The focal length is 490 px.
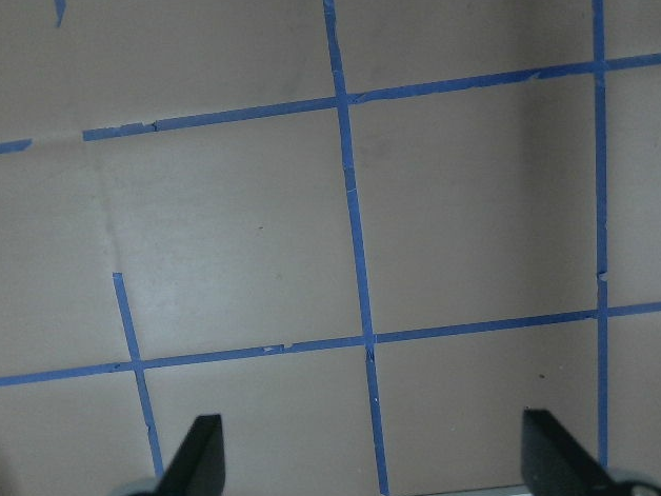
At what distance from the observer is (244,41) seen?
0.45m

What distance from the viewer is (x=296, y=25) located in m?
0.45

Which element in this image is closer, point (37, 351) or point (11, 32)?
point (11, 32)

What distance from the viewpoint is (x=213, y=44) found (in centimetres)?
45.0

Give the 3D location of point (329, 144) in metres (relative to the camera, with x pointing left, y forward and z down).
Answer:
(0.000, 0.468, -0.099)

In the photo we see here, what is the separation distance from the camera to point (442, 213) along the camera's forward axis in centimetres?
47.9

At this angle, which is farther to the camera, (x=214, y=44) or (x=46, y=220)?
(x=46, y=220)

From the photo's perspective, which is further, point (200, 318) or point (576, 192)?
point (200, 318)

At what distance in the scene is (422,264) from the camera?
49.1 centimetres

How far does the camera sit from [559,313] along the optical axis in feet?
1.63

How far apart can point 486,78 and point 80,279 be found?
44.6 cm

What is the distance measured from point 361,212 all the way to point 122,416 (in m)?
0.34

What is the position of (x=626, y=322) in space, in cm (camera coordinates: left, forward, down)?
(-30.3, 49.8, 7.6)

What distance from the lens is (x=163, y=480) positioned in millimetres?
113

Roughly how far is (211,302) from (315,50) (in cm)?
26.8

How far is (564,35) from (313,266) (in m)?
0.32

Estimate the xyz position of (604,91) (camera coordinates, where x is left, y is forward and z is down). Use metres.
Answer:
(-0.254, 0.451, -0.145)

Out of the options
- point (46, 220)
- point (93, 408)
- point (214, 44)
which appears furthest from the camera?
point (93, 408)

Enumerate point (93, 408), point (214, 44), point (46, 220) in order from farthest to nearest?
1. point (93, 408)
2. point (46, 220)
3. point (214, 44)

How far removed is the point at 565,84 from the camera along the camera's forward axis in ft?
1.48

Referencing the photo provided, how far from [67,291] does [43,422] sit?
6.28 inches

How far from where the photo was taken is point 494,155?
46.6 cm

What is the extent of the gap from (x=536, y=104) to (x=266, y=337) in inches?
13.72
